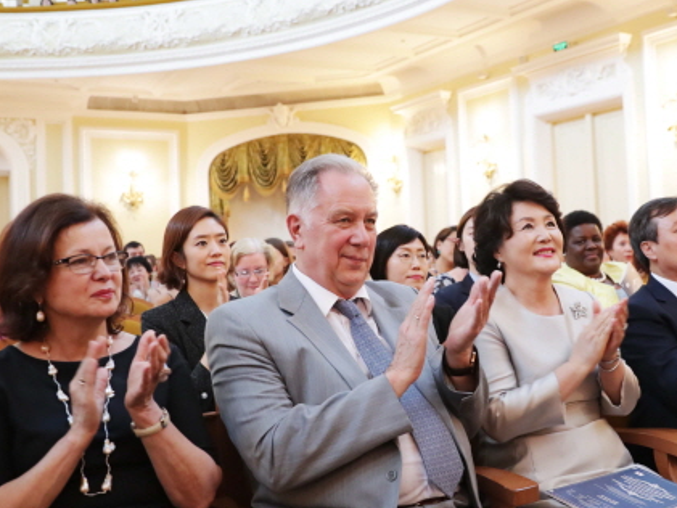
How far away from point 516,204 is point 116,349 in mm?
1149

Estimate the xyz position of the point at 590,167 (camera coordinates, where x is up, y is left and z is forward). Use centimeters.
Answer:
(94, -273, 892)

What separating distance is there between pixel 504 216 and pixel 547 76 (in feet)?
23.8

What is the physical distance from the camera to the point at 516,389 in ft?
6.81

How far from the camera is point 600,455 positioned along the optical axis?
7.12 feet

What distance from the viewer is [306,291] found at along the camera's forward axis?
200 centimetres

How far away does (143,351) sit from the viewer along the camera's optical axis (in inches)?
63.1

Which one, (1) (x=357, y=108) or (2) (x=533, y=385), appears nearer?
(2) (x=533, y=385)

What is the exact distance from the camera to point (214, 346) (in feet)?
6.35

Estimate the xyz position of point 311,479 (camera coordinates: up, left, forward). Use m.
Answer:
(-0.47, 0.06, 1.78)

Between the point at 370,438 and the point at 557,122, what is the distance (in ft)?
27.0

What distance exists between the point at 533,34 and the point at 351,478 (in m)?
8.20

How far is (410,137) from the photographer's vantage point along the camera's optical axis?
37.6 ft

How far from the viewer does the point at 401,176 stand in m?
11.7

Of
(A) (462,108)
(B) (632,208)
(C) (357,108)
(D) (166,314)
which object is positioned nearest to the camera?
(D) (166,314)

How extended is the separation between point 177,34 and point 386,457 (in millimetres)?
9722

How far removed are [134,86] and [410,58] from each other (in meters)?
3.86

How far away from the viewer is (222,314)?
1953mm

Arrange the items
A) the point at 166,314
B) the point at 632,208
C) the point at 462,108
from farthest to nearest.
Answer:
the point at 462,108
the point at 632,208
the point at 166,314

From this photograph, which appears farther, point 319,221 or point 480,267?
point 480,267

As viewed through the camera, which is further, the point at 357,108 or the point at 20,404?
the point at 357,108

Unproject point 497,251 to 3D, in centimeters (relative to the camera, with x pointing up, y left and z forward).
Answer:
(1, -46, 239)

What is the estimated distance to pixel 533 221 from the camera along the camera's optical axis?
7.66ft
